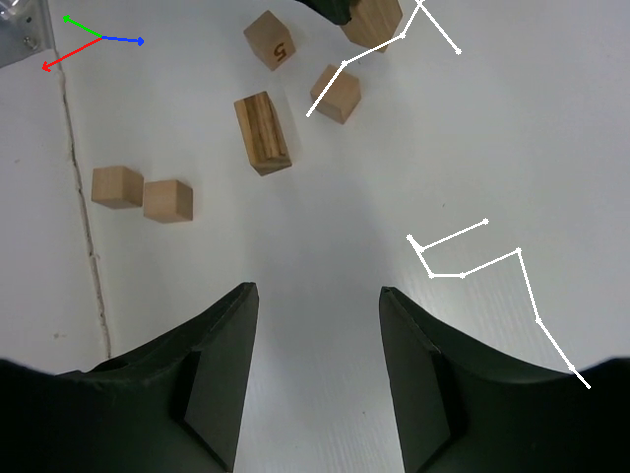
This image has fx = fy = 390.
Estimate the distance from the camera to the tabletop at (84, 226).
35 cm.
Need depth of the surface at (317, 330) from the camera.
31 cm.
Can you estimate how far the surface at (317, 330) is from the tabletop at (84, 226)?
23 cm.
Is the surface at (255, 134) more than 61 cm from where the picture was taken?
No.
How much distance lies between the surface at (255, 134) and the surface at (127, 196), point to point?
12 cm.
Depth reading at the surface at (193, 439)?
8 cm.
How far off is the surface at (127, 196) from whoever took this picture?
33 cm.
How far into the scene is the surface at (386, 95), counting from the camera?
33 cm.
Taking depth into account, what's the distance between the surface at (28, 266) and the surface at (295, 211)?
25 cm.
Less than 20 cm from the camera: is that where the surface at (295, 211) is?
No.
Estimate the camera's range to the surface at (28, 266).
35 cm.
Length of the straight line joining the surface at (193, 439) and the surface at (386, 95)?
32 cm.
